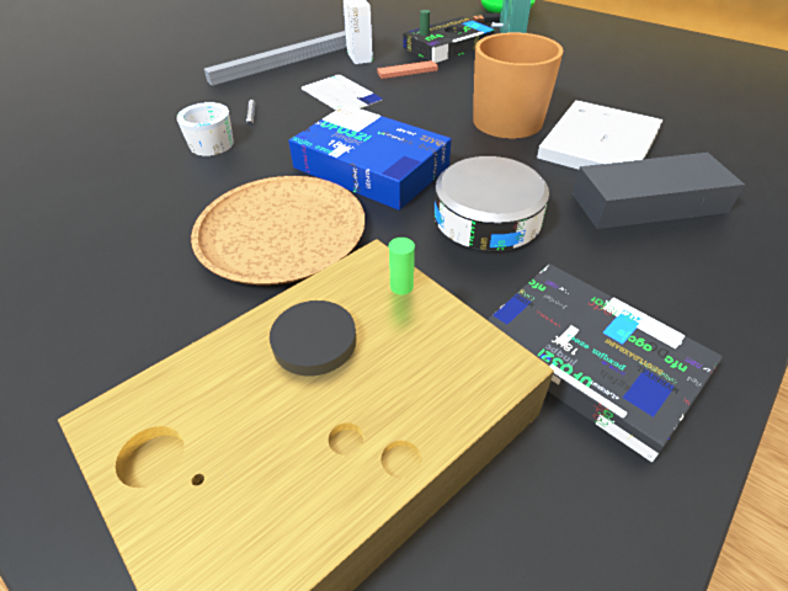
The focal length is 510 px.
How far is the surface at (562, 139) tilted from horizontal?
0°
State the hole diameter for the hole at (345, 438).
0.6 inches
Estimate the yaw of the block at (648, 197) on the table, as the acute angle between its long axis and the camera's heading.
81°
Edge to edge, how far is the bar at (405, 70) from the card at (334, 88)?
1.3 inches
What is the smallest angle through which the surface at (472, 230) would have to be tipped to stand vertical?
0°
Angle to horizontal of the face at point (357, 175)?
90°
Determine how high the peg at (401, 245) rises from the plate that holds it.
1.2 inches
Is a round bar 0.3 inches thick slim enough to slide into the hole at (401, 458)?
Yes
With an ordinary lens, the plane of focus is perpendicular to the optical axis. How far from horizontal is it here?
44°
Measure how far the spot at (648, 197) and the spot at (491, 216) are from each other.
5.0 inches
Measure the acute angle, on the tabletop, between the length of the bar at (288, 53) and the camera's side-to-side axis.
36°
